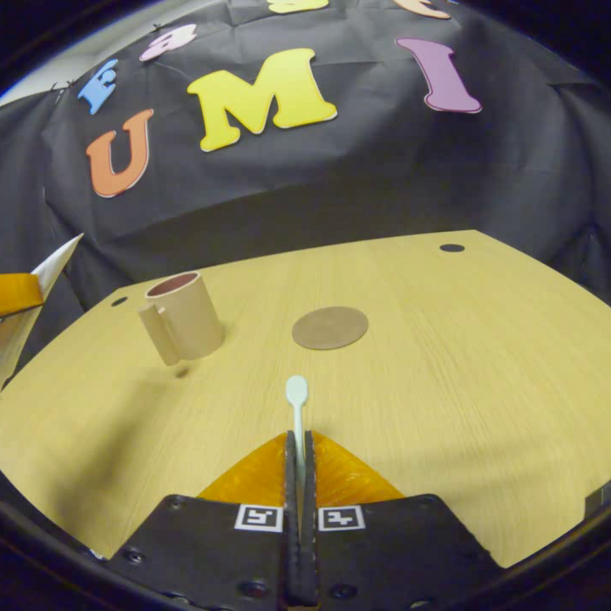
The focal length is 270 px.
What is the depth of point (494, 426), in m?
0.142
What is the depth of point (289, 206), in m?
0.598
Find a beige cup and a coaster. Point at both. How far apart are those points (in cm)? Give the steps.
Beige cup: pixel (182, 317), depth ≈ 28.1 cm
Coaster: pixel (328, 327), depth ≈ 31.0 cm
Gap across the image ≈ 16.5 cm
Depth gap = 31.0 − 28.1 = 2.9 cm
Straight-line distance = √(gap across the image² + depth gap²) = √(16.5² + 2.9²) = 16.8 cm
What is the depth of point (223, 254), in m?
0.692
